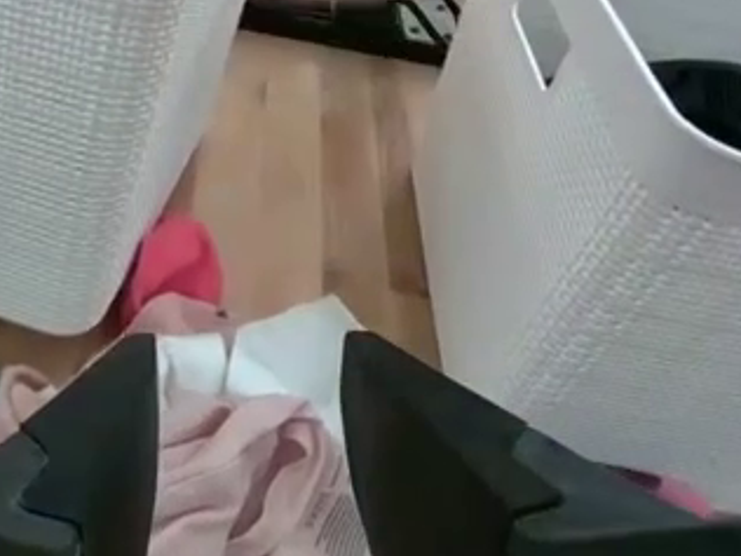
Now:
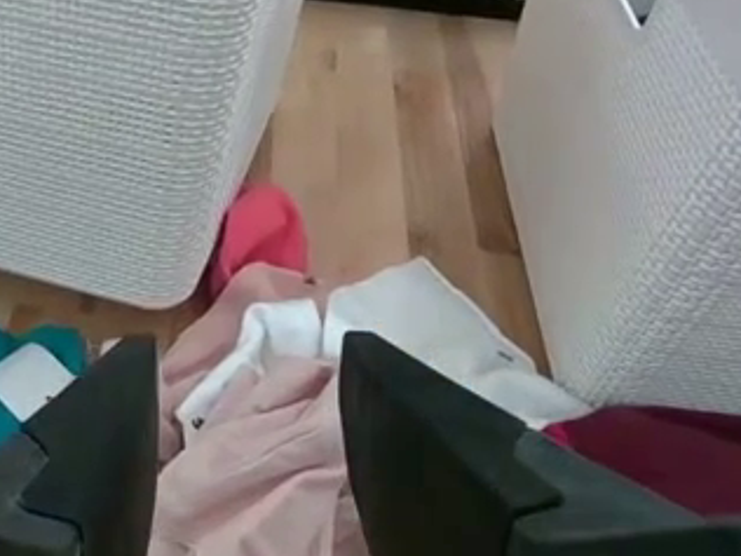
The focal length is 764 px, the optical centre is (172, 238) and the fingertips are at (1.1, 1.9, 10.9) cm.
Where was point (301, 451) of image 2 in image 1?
[190, 493]
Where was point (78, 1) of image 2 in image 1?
out of view
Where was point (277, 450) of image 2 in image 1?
[168, 491]
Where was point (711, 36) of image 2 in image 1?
[606, 105]
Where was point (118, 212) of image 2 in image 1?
[26, 235]
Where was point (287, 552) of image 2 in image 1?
out of view
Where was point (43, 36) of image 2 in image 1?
out of view
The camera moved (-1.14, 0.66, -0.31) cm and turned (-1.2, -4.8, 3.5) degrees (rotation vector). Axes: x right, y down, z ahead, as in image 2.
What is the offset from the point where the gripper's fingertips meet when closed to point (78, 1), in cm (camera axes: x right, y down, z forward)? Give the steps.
Same point in image 1: out of view, so can't triangulate
Depth ≈ 27.1 cm
Right of the camera = (x - centre x) × depth / focal length = (78 - 172) × 27.1 / 764 = -3.3 cm
Down from the camera = (y - centre y) × depth / focal length = (1 - 238) × 27.1 / 764 = -8.4 cm
From the fingertips = (right, down, depth) - fingertips = (-3.3, -8.4, 27.1) - (1.1, 1.9, 10.9) = (-4.4, -10.3, 16.2) cm
Between the fingers? no
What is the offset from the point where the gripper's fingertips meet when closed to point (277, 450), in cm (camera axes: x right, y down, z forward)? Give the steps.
Same point in image 1: (168, 491)
Lens distortion: small
With the camera's turn undone = (168, 491) rotated by (1.2, 4.8, -3.5) degrees = (247, 472)
Disparity in x = 247 - 277 = -30 px
Pixels from centre = 247 - 172 = 75 px
Depth = (focal length × move right - pixels from centre × move ahead) / disparity = (764 × (-1.14) - 75 × (-0.31)) / (-30) = (-870.96 - (-23.25)) / (-30) = -847.71 / (-30) = 28.3 cm
Right of the camera = (x - centre x) × depth / focal length = (277 - 172) × 28.3 / 764 = 3.9 cm
Down from the camera = (y - centre y) × depth / focal length = (450 - 238) × 28.3 / 764 = 7.9 cm
From the fingertips = (right, down, depth) - fingertips = (3.9, 7.9, 28.3) - (1.1, 1.9, 10.9) = (2.8, 6.0, 17.4) cm
Between the fingers? no
